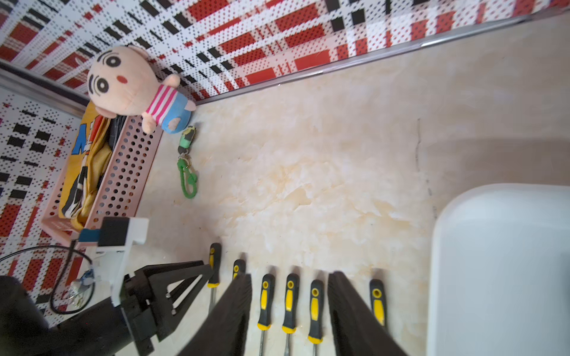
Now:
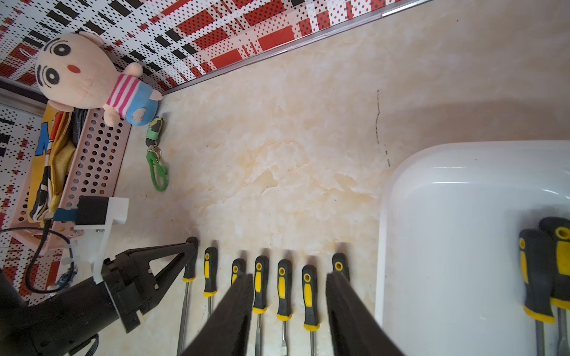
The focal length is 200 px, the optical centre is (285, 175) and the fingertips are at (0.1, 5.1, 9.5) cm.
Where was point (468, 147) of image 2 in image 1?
[531, 189]
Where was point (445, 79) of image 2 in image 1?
[490, 114]
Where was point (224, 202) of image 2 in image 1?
[254, 215]
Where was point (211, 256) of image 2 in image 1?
[240, 268]
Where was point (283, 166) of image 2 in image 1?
[317, 185]
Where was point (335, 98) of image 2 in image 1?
[374, 123]
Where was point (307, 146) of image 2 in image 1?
[342, 167]
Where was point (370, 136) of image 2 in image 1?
[410, 164]
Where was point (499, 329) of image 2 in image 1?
out of view
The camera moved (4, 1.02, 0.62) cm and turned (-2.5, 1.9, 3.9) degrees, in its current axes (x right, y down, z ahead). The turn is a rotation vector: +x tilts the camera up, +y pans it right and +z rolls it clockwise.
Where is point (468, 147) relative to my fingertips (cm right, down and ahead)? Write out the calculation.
Match in image 1: (531, 189)
Lens distortion: small
With the camera's turn undone = (531, 189) rotated by (2.5, -1.9, -3.9) degrees = (515, 164)
Shift in x = 515 - 468 = 47 px
Pixels from centre = 515 - 285 = 230 px
Depth = (focal length * move right - pixels from centre * move ahead) / shift = (200 * 4 - 230 * 0.62) / 47 = (800 - 142.6) / 47 = 657.4 / 47 = 14.0 cm
Right of the camera ≈ 12.8 cm
Down from the camera ≈ -1.8 cm
From the fingertips = (right, down, depth) - fingertips = (12.8, -1.8, 14.0) - (0.1, 5.1, 9.5) = (12.7, -6.9, 4.5) cm
Between the fingers? no
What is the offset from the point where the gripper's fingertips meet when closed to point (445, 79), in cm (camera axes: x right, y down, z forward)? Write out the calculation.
Match in image 1: (490, 114)
Lens distortion: small
With the camera's turn undone = (490, 114) rotated by (2.5, -1.9, -3.9) degrees = (475, 93)
Shift in x = 475 - 445 = 30 px
Pixels from centre = 475 - 285 = 190 px
Depth = (focal length * move right - pixels from centre * move ahead) / shift = (200 * 4 - 190 * 0.62) / 30 = (800 - 117.8) / 30 = 682.2 / 30 = 22.7 cm
Right of the camera ≈ 18.1 cm
Down from the camera ≈ -10.2 cm
From the fingertips = (right, down, depth) - fingertips = (18.1, -10.2, 22.7) - (0.1, 5.1, 9.5) = (18.0, -15.3, 13.2) cm
Between the fingers? no
